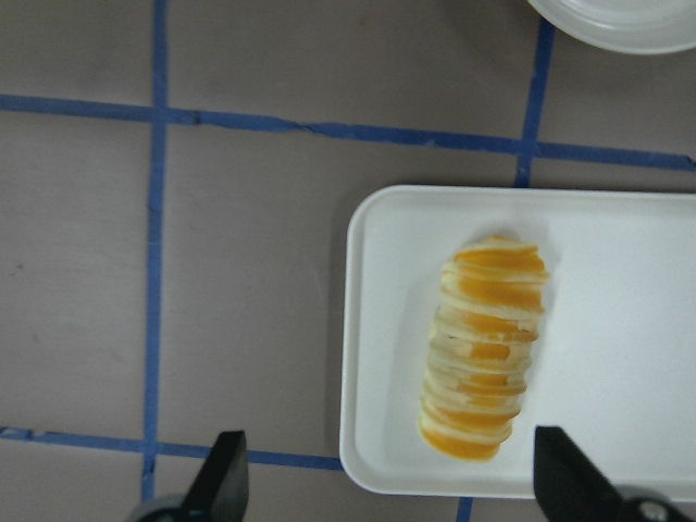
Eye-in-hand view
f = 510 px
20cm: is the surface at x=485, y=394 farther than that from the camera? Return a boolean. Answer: true
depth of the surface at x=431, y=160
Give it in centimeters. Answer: 32.4cm
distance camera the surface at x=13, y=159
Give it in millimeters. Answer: 329mm
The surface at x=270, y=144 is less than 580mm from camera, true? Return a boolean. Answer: true
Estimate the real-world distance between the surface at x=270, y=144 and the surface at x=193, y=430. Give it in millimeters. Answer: 212mm
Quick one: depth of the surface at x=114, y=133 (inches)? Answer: 12.7in
